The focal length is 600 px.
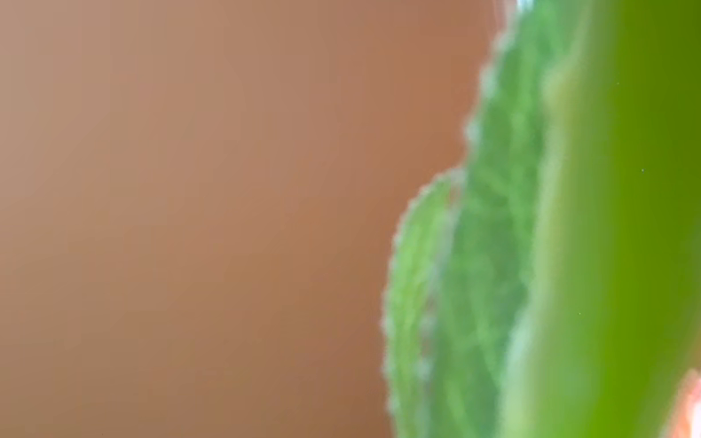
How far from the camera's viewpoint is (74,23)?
484mm

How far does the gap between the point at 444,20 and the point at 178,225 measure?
0.30 metres

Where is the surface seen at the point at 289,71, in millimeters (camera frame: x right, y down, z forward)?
(-43, -113, 539)

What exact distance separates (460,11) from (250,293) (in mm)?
320

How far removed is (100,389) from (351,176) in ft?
0.80

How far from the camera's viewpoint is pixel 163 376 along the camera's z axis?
0.51 metres

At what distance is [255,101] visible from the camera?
1.736 ft

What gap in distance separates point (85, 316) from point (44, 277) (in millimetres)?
35

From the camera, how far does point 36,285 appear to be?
48.3 cm

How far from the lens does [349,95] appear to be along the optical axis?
0.56 m

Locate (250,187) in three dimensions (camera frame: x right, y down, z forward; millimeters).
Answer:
(-73, -22, 531)

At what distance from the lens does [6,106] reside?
474 mm

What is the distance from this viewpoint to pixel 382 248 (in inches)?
22.63

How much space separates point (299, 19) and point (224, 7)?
0.06 meters

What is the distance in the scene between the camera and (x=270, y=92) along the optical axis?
1.750ft

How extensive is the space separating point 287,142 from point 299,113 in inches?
0.98

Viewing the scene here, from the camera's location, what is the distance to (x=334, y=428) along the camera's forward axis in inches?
22.08

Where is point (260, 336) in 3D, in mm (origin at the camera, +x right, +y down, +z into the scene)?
(-69, 93, 536)
